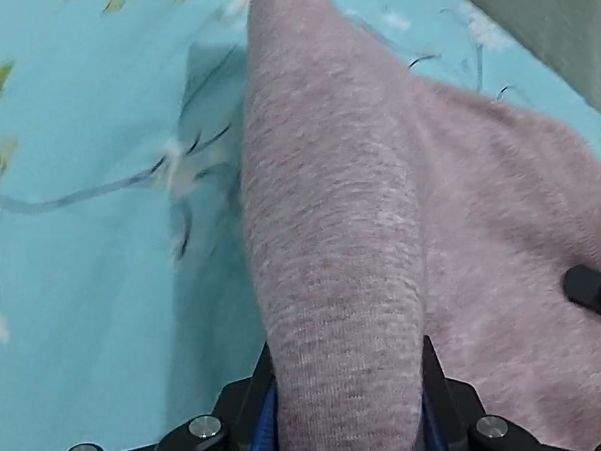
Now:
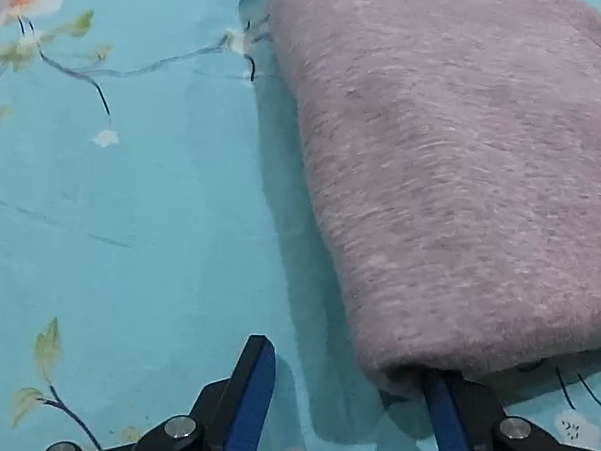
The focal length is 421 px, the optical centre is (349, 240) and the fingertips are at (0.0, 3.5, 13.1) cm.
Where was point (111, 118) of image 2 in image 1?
[0, 292]
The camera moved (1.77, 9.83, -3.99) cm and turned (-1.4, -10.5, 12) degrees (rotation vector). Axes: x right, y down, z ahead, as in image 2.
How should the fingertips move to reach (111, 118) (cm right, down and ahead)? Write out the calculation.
In image 1: (0, 292)
Lens distortion: too large to triangulate
Depth by eye ≈ 17.3 cm
Right of the camera ≈ -11.4 cm
Down from the camera ≈ -5.9 cm
Offset = (right, down, depth) - fingertips = (-11.4, -5.9, 17.3) - (0.0, 3.5, 13.1) = (-11.4, -9.4, 4.2) cm
Is that point where the fingertips would close? no
